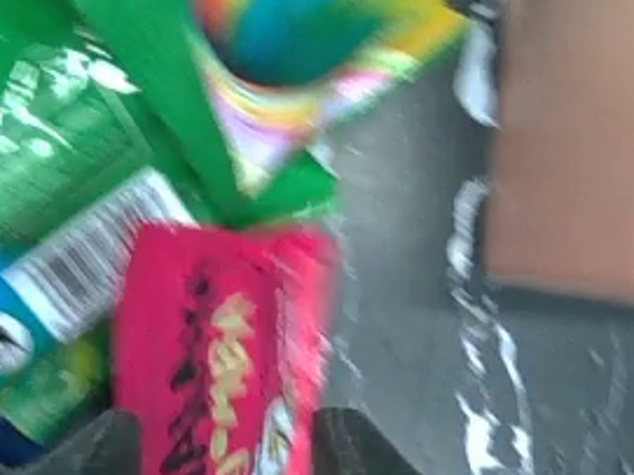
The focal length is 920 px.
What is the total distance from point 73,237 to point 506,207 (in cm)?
12.0

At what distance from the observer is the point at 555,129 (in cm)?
21.9

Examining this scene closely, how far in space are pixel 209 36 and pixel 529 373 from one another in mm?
140

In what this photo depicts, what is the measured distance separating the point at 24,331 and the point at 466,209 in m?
0.129

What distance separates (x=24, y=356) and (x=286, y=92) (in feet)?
0.246

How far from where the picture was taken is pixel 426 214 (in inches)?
10.06

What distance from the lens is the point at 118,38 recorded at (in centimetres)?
16.1

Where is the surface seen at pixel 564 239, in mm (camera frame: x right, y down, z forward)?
(55, 1, 209)

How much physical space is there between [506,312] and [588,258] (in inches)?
2.55

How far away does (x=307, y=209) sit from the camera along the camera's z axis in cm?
22.4

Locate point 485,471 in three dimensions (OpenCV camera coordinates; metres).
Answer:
(0.048, 0.066, 0.258)

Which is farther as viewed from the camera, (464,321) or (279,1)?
(464,321)

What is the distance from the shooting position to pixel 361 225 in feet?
0.828

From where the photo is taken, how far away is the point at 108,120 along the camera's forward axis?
0.556 ft

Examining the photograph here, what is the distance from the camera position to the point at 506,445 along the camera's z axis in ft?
0.851

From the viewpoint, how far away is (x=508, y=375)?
0.260 meters

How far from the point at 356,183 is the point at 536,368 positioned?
0.073 m

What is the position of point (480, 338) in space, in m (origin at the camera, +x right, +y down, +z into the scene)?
(0.046, 0.028, 0.258)

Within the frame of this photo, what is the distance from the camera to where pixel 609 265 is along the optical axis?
186mm
